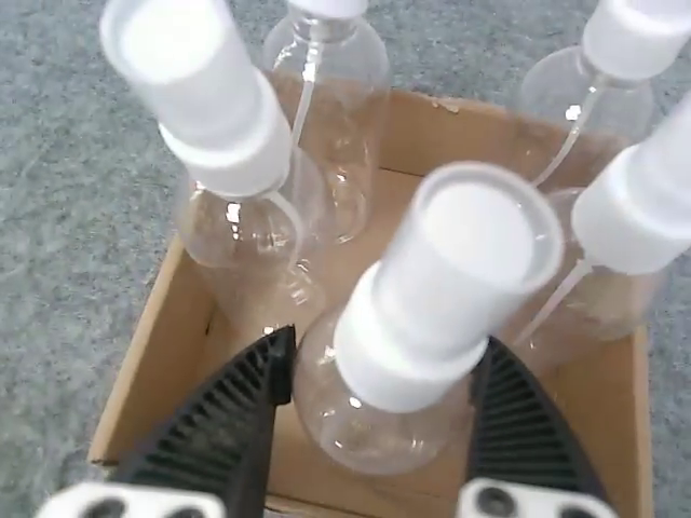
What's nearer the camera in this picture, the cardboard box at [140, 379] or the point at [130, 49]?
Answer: the point at [130, 49]
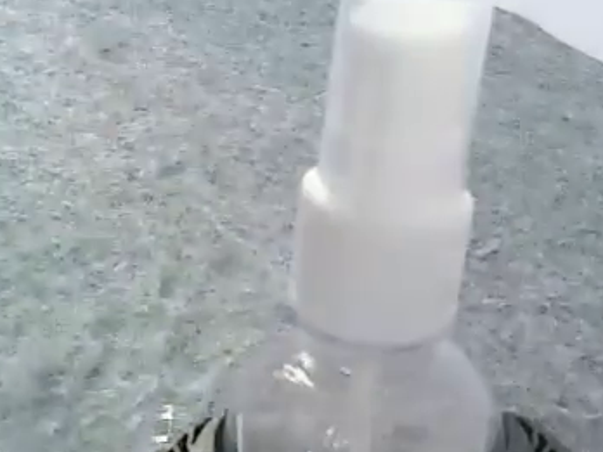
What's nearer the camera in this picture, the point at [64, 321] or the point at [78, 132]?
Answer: the point at [64, 321]
